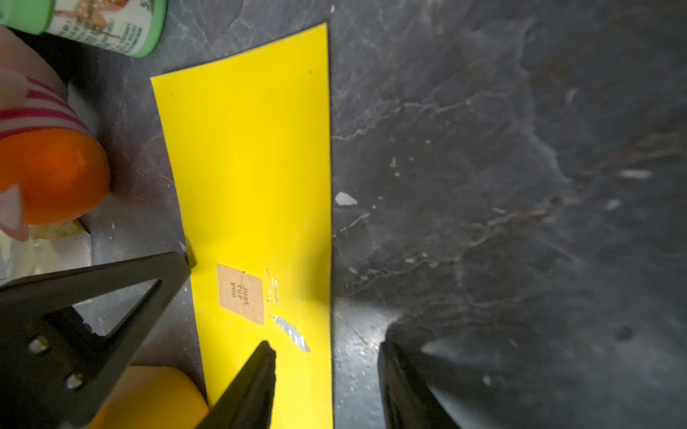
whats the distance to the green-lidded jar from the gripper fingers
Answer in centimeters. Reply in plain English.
Right now, the green-lidded jar is 17.3cm from the gripper tips.

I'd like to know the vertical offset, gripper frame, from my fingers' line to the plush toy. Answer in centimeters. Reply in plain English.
In the end effector frame, the vertical misalignment between the approach axis and the plush toy is 4.9cm up.

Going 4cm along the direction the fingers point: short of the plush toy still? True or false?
true

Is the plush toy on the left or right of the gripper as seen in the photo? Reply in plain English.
Compared with the jaws, the plush toy is off to the left.

